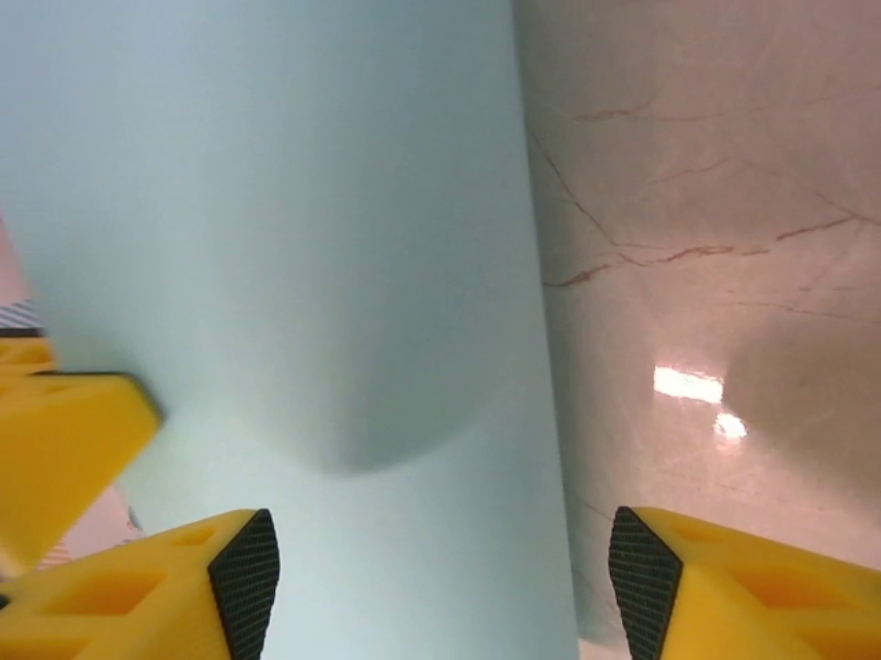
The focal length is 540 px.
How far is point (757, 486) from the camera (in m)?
0.102
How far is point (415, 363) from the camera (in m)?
0.121
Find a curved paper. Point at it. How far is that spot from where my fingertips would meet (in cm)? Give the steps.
Where the fingertips would meet: at (442, 535), depth ≈ 9.3 cm
Curved paper: at (318, 275), depth ≈ 11.6 cm
Forward = object depth - fingertip depth = 11.6 - 9.3 = 2.3 cm
Right of the fingertips ≈ -2.6 cm
Down from the fingertips ≈ -4.7 cm
Distance = √(forward² + right² + down²) = √(2.3² + (-2.6)² + (-4.7)²) = 5.8 cm
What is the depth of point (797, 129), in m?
0.078
